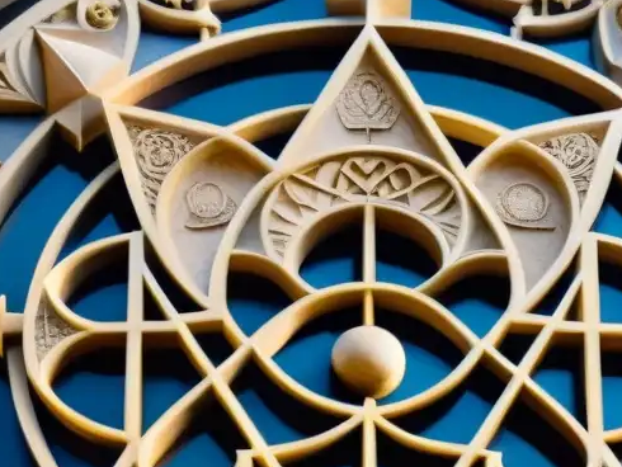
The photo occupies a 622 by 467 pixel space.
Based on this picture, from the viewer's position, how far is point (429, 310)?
13.0 meters

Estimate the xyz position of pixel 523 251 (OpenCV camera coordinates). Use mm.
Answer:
(880, 76, 13223)

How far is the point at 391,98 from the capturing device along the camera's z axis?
44.9 feet

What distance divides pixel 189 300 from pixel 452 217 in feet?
3.81

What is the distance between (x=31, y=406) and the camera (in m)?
12.8

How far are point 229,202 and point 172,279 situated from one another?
1.56 ft

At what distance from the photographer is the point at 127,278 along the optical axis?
1319cm

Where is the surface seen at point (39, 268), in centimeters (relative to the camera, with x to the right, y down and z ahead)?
(-110, 14, 1305)

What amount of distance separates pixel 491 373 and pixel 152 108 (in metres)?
1.99

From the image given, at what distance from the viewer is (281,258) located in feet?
43.0

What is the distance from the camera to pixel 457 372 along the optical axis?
1279 centimetres

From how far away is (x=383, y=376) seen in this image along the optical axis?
12.7 m

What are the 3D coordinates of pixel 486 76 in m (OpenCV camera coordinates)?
(0.77, -0.68, 13.93)

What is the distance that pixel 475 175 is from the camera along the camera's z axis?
1338 cm

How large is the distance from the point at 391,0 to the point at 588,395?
221 centimetres

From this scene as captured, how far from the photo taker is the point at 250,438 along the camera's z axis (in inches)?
498

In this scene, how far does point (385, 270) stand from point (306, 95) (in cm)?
100

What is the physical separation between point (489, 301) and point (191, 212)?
130 centimetres
